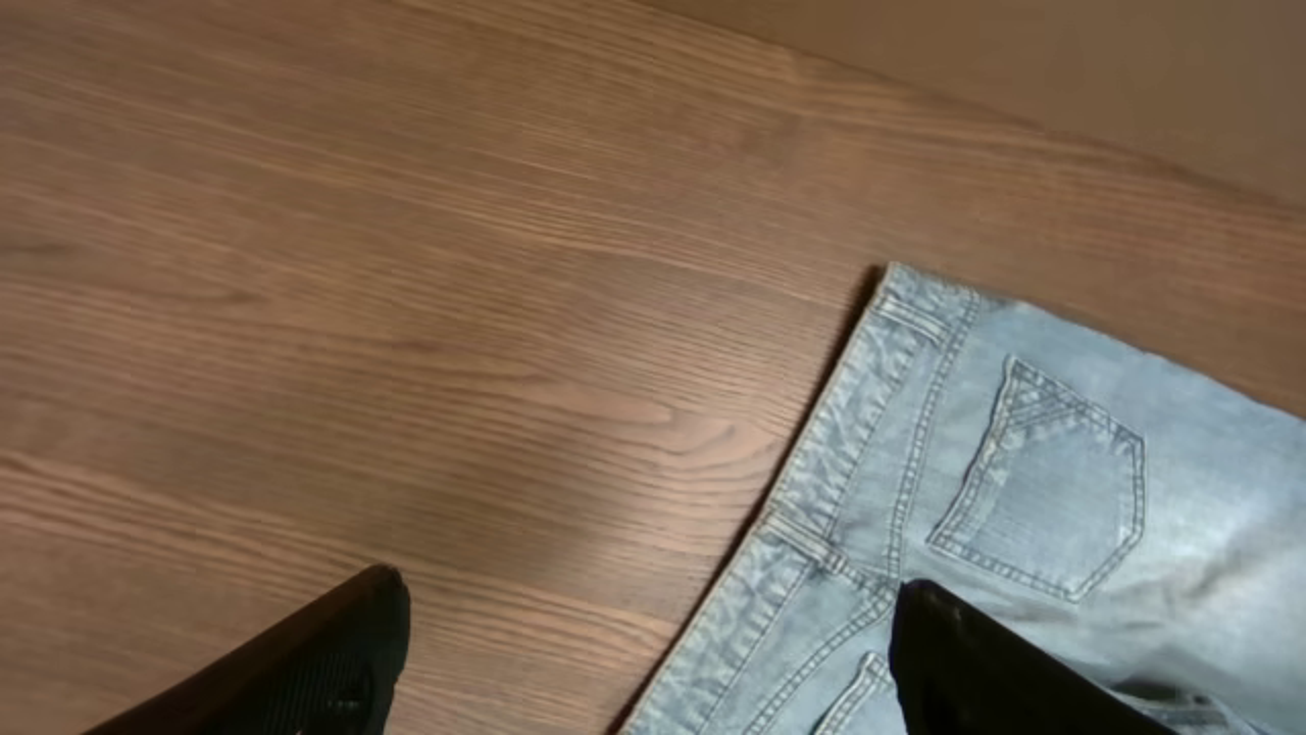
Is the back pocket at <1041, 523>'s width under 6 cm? no
